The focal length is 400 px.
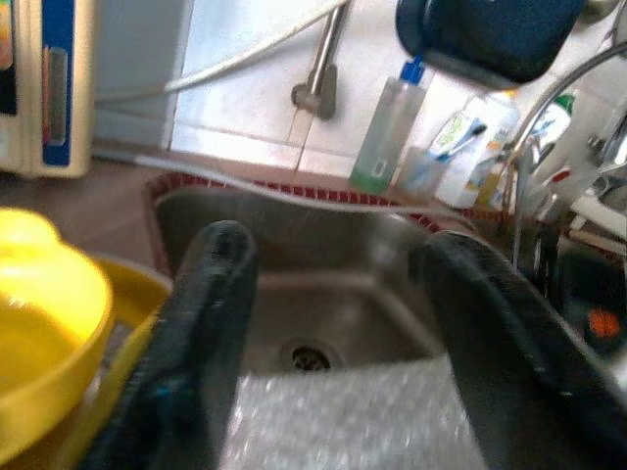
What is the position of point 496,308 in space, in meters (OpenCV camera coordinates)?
(0.032, 0.013, 0.070)

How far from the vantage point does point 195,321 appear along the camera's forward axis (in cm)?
6.2

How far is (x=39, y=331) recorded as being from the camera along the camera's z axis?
175mm

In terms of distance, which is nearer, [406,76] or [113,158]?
[113,158]

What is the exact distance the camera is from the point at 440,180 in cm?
66.7

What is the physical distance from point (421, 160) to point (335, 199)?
0.576 ft

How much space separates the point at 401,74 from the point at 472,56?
0.352ft

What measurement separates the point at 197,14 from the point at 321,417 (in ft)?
1.445

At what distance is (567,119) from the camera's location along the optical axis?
28.79 inches

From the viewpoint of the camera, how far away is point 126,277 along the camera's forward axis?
229mm

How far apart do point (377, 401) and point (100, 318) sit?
5.49 inches

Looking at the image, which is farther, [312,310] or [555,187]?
[555,187]

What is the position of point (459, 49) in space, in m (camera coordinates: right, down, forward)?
(0.204, -0.264, 0.557)

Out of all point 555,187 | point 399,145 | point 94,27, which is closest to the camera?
point 94,27

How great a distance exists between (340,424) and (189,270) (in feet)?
0.461

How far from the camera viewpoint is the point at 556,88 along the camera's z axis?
71.6 centimetres

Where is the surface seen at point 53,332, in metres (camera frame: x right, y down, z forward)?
(-0.116, 0.043, 0.175)

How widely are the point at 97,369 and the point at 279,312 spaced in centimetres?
38.5

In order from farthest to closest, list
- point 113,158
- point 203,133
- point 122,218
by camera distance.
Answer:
point 203,133 > point 113,158 > point 122,218

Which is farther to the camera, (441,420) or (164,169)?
(164,169)

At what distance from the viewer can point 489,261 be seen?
0.276ft

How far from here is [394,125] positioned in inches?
22.55

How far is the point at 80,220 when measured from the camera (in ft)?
1.020
